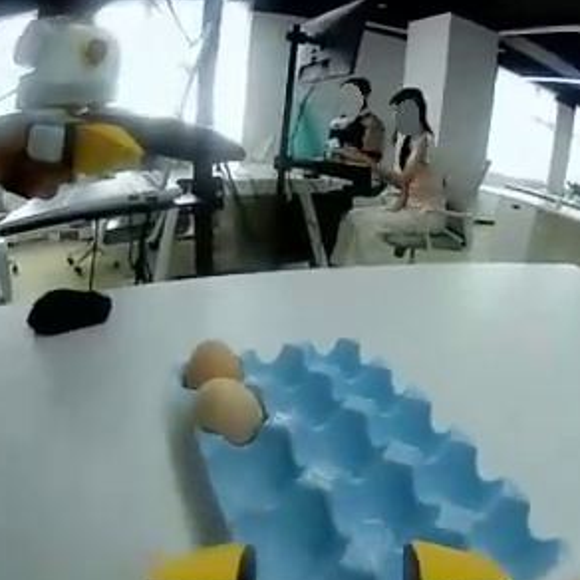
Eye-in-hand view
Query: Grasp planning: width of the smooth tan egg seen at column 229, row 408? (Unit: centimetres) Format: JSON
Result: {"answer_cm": 3.9}
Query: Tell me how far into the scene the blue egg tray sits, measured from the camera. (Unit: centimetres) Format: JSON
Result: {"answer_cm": 20.9}
